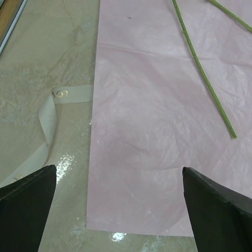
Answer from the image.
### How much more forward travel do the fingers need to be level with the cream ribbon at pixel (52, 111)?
around 14.3 cm

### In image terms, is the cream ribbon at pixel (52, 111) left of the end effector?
yep

